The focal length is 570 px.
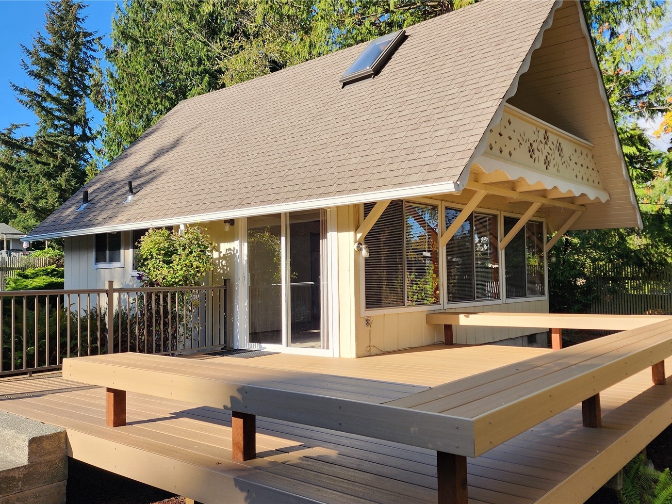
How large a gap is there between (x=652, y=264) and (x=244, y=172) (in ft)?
33.9

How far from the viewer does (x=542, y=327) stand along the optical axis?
735 centimetres

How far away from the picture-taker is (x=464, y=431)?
7.18 ft

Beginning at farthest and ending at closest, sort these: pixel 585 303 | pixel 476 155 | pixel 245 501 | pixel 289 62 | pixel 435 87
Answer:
pixel 289 62, pixel 585 303, pixel 435 87, pixel 476 155, pixel 245 501

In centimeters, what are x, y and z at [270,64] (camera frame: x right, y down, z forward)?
(-214, -615, 1875)

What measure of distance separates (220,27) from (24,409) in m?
20.5

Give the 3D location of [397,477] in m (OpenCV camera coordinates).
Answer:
(0.35, 1.27, 3.17)

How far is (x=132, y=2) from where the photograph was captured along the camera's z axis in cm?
2336

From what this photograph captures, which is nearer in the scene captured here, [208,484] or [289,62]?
[208,484]

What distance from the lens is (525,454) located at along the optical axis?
352cm

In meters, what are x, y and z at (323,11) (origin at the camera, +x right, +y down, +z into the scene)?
(-0.34, -7.12, 16.85)

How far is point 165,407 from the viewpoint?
5.10 meters

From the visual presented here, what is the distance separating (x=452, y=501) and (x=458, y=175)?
3816 mm

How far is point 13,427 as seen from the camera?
4340 mm

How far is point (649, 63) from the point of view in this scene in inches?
561

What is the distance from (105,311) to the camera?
9445mm

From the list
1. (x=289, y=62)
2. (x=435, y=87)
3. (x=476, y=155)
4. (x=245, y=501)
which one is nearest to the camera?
(x=245, y=501)

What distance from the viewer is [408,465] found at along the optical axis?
338 centimetres

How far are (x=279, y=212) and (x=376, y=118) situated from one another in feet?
6.29

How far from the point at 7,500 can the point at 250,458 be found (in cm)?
179

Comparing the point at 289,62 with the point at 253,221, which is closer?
the point at 253,221

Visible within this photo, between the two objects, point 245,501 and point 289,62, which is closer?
point 245,501

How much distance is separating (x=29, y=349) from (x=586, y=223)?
9611 millimetres
